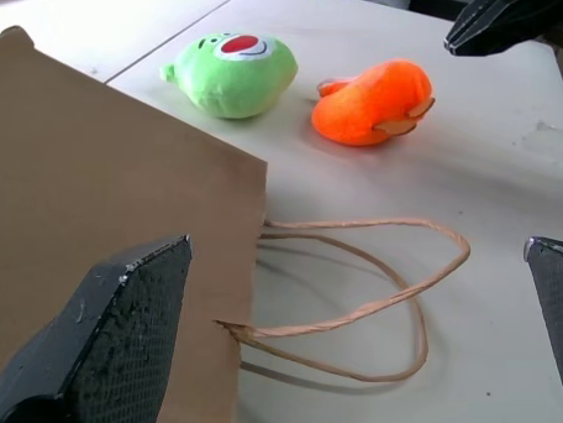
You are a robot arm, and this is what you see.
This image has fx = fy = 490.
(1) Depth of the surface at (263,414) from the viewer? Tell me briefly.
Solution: Depth: 7.5 inches.
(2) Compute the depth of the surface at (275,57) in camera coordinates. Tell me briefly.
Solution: I'd say 14.2 inches.
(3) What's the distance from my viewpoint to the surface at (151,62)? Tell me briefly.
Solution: Looks like 16.4 inches.
